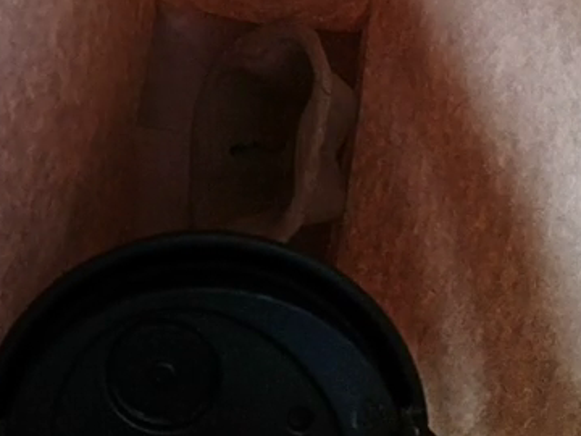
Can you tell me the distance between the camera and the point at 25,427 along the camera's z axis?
0.08 meters

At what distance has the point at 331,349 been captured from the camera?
0.297ft

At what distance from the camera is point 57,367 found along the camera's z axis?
0.271ft

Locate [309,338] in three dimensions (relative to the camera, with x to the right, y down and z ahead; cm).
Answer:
(0.3, 2.0, 9.1)

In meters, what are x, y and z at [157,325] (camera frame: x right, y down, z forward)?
(-0.021, 0.018, 0.088)

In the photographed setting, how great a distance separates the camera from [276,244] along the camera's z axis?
0.10 meters

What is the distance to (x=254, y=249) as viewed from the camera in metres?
0.09

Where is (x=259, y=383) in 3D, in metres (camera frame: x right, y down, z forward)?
(-0.005, 0.027, 0.088)

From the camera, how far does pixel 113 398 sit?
0.08 metres

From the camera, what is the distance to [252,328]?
9.0 centimetres

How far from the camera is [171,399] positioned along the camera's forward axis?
0.09m

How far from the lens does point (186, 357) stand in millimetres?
88

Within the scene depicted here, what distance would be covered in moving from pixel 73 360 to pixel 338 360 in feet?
0.14
